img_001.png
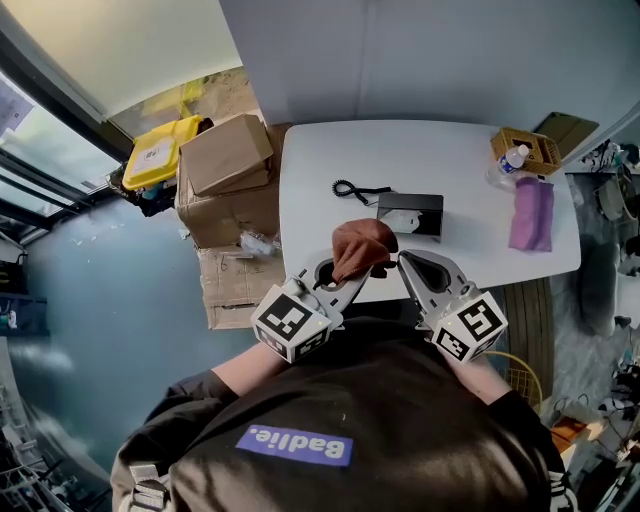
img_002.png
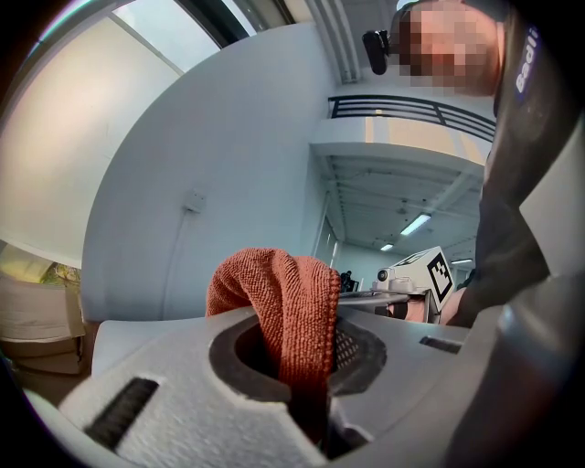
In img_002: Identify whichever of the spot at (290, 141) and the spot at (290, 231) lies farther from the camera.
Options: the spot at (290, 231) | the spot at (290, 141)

the spot at (290, 231)

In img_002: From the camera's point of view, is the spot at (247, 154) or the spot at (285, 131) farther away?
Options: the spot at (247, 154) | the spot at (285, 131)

the spot at (285, 131)

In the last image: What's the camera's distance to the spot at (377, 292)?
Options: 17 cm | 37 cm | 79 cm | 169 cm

17 cm

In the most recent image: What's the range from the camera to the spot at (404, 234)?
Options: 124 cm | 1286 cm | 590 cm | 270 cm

270 cm

